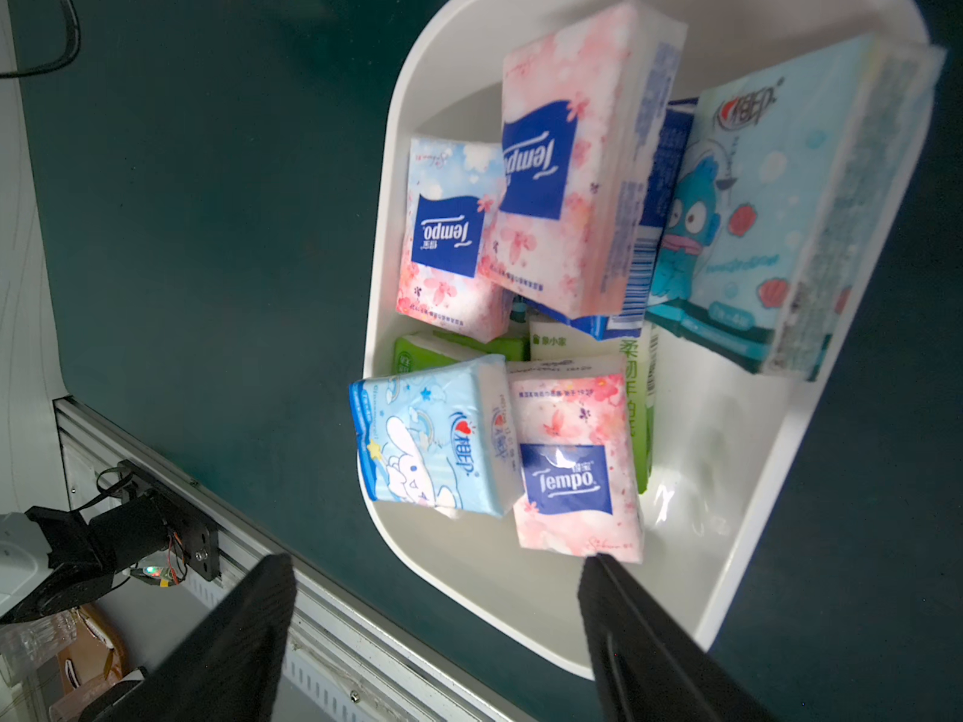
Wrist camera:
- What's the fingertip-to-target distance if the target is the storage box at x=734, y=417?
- 14.1 cm.
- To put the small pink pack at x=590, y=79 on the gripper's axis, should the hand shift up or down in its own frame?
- Up.
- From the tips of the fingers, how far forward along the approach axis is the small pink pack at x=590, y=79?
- 6.7 cm.
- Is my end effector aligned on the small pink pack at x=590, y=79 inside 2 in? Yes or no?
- No.
